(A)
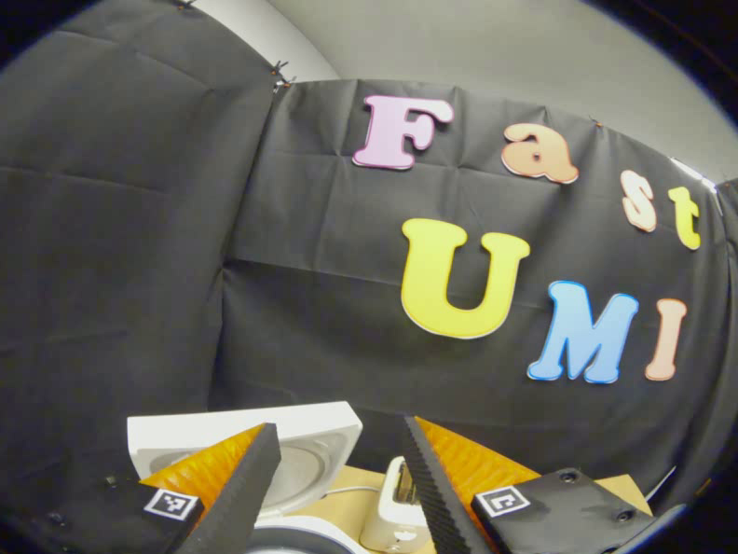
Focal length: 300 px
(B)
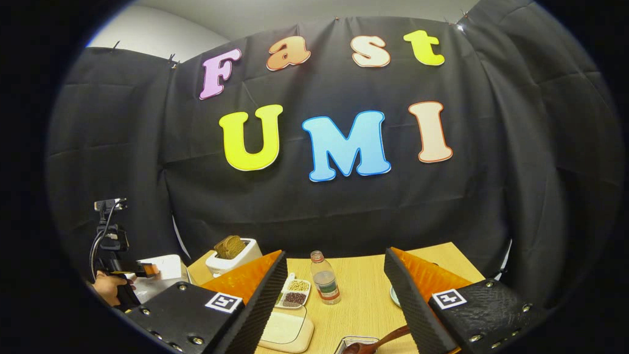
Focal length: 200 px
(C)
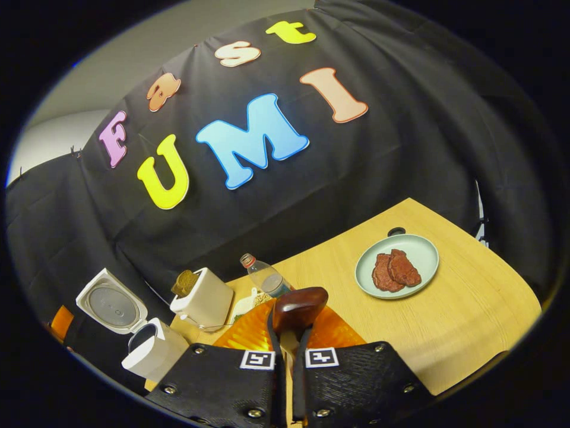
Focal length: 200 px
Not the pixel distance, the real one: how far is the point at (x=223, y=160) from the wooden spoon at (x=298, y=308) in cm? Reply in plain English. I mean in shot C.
Close to 76.0 cm.

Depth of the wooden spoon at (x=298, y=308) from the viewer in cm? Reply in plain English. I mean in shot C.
Around 8.5 cm.

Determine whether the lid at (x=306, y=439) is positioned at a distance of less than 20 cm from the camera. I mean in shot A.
no

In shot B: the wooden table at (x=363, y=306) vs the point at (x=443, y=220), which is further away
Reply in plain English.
The point at (x=443, y=220), it's more distant.

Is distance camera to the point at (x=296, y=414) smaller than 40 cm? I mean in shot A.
yes

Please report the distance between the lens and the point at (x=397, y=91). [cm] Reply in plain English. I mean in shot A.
The camera is 83.4 cm from the point at (x=397, y=91).

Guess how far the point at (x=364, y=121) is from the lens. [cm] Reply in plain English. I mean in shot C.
Roughly 63.3 cm from the viewpoint.

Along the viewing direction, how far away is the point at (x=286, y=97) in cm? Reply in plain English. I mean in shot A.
Around 86.5 cm.

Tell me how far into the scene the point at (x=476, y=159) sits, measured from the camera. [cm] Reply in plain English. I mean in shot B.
I'd say 69.5 cm.

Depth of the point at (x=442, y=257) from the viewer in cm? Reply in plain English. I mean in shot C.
32.0 cm or so.

